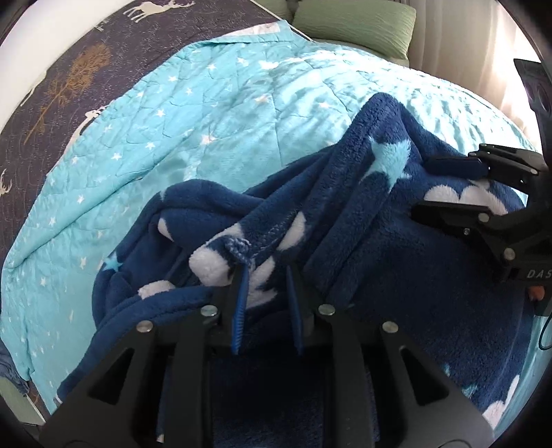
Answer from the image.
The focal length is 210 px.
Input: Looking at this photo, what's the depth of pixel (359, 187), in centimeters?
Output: 10.8
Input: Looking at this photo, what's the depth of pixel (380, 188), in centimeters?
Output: 10.4
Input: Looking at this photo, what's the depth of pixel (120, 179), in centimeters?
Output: 35.8
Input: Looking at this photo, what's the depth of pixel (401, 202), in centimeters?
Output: 11.1
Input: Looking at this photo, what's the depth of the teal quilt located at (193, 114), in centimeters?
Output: 43.3
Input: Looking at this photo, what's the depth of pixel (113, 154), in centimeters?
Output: 36.4
